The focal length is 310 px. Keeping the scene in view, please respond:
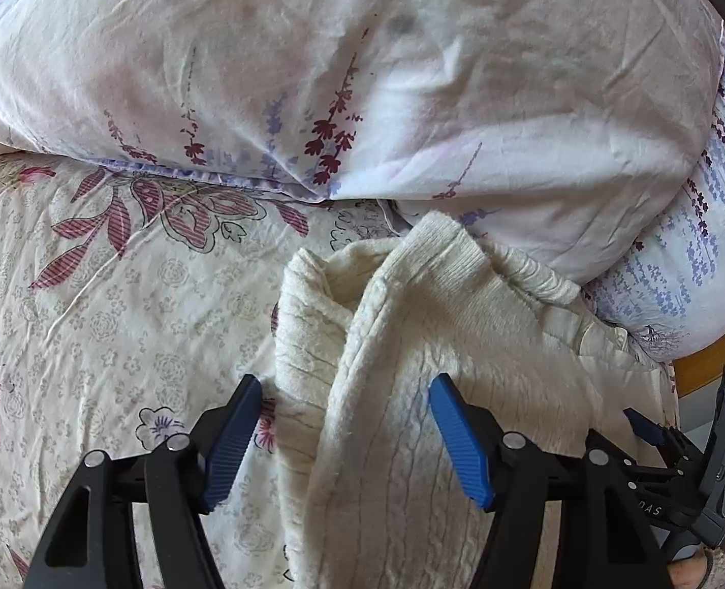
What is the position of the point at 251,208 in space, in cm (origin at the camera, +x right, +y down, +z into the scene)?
(-5.6, -4.4, 14.9)

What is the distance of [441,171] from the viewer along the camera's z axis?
0.376ft

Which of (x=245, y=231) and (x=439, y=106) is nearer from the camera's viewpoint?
(x=439, y=106)

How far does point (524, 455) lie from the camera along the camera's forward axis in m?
0.065

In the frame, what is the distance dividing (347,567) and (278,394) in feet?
0.224

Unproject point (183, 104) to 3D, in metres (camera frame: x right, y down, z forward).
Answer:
(-0.068, -0.075, 0.090)

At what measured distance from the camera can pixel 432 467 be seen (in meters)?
0.108

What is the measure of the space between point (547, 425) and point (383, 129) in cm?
16.3

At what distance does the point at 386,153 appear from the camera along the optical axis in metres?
0.118

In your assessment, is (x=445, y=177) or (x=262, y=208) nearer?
(x=445, y=177)

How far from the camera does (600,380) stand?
0.730 feet

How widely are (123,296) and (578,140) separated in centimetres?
20.7

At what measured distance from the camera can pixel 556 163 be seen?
0.105 m

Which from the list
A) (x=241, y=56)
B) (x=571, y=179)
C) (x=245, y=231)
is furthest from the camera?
(x=245, y=231)

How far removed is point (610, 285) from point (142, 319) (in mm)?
346

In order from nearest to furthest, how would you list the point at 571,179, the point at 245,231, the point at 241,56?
the point at 241,56
the point at 571,179
the point at 245,231

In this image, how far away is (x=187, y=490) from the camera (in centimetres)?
5.4

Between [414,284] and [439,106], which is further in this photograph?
[414,284]

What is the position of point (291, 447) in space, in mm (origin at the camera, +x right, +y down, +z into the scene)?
(-24, 53, 97)

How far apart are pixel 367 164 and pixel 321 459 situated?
11.6cm

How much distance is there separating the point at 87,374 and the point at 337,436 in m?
0.103

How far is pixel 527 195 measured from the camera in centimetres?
12.2

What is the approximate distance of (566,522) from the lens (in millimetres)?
51
